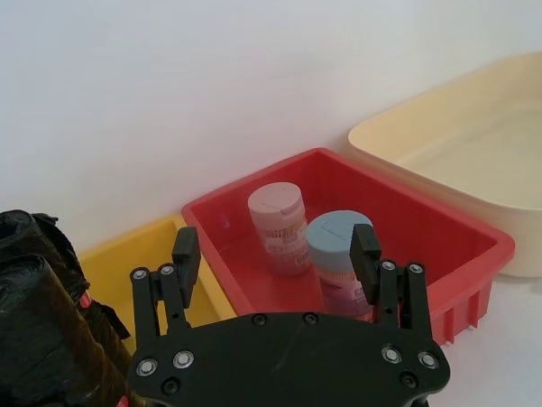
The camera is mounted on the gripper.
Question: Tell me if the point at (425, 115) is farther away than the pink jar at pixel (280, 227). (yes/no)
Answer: yes

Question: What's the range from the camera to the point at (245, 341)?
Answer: 11.1 centimeters

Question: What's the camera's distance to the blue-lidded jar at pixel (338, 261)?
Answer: 25.1 centimeters

